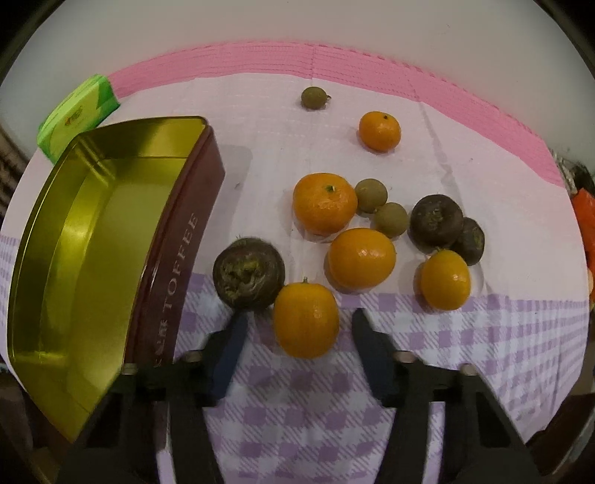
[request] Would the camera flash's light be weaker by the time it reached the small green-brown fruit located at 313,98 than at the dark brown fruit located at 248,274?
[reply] Yes
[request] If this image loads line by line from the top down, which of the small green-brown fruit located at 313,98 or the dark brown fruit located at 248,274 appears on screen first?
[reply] The small green-brown fruit
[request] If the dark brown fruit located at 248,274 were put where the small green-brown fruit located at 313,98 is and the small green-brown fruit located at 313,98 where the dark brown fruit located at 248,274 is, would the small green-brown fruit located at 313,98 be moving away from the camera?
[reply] No
